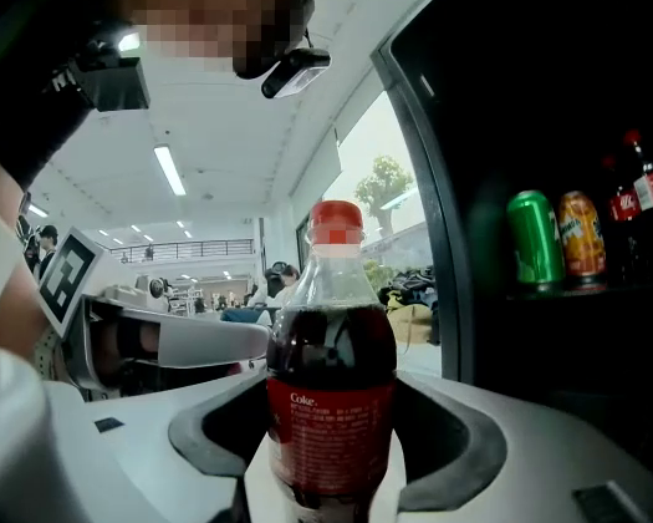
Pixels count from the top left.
**What is the direct line distance between the surface at column 236, row 356 and the surface at column 244, row 188 in metres? Digits only.**
3.96

**distance from camera to the surface at column 327, row 171 in metres? Digits only.**
2.07

**Find the depth of the surface at column 226, row 133. Give it in metres. Digits only.**
2.15

**How far into the scene is the surface at column 236, row 356, counting from the camera in metres? Digits only.**
0.11

**When you look at this picture and think about how far things are from the camera, which would you say is nearer, the surface at column 244, row 188 or the surface at column 269, row 212?**
surface at column 244, row 188

**Seen from the camera, which is farther off, the surface at column 412, row 358 or the surface at column 317, row 156?**
surface at column 317, row 156

**Give me the direct distance from the surface at column 327, row 171 to the surface at column 412, row 358. Give it in metres. Digits only.**
2.01

